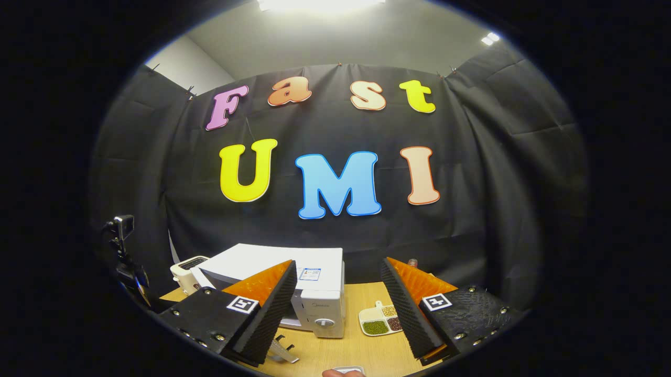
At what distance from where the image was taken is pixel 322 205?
0.689 meters

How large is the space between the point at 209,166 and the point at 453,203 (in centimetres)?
118.0

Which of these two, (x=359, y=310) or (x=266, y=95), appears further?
(x=266, y=95)

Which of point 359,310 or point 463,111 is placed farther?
point 463,111

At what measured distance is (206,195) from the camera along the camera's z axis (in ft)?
2.054

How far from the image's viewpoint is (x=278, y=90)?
0.666 metres

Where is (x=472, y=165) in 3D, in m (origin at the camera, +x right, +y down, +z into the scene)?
(0.674, -0.152, 0.613)

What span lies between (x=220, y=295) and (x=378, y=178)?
26.81 inches

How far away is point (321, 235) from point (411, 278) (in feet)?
1.984

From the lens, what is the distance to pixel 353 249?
2.178ft

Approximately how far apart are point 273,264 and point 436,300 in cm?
43.8

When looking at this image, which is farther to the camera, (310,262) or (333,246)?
(333,246)

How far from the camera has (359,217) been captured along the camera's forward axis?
676 mm

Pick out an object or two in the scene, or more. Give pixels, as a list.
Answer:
- table (361,351)

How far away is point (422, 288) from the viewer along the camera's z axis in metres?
0.080

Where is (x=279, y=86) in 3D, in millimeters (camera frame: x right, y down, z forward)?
(-294, -622, 667)

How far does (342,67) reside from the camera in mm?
684

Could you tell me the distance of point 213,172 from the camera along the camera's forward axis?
638 millimetres
